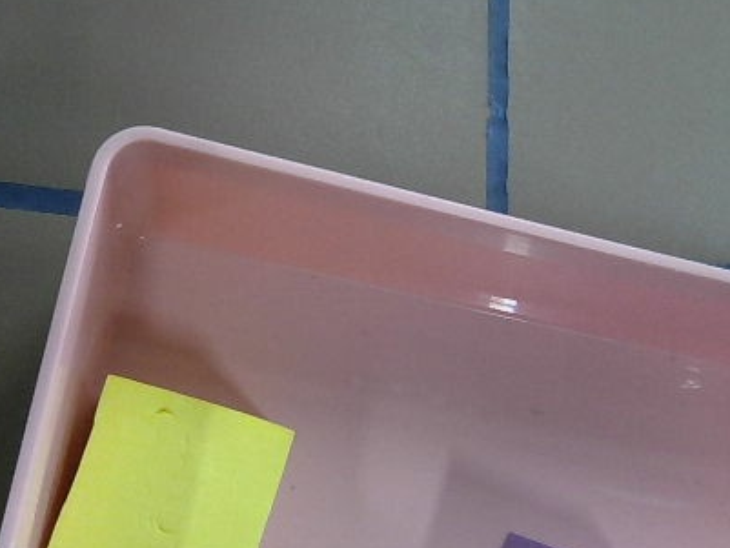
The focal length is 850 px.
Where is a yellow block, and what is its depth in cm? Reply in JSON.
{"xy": [173, 492], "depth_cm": 25.3}
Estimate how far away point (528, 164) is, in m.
0.366
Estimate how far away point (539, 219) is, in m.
0.362
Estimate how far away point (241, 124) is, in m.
0.345
